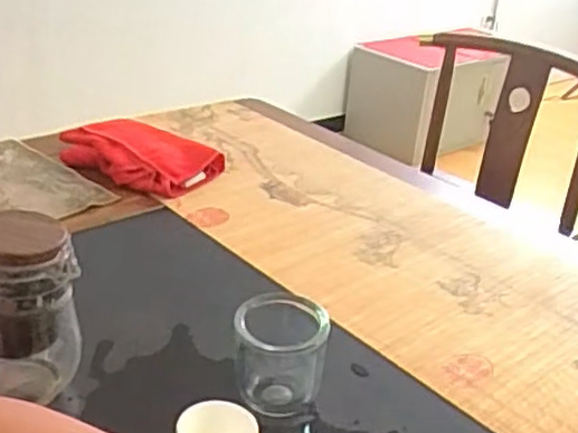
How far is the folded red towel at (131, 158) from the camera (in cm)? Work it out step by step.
Endpoints: (62, 132), (209, 181)
True size ≈ 20.5 cm
Size in the image = √((209 - 62)² + (181 - 132)²) = 155 px
Focal length ≈ 740 px
Distance from the camera = focal length · true size / size in the image = 740 · 20.5 / 155 = 97.9 cm
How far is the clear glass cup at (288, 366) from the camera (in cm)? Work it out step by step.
Endpoints: (281, 292), (281, 418)
True size ≈ 10.1 cm
Size in the image = 418 - 292 = 126 px
Distance from the camera = focal length · true size / size in the image = 740 · 10.1 / 126 = 59.3 cm
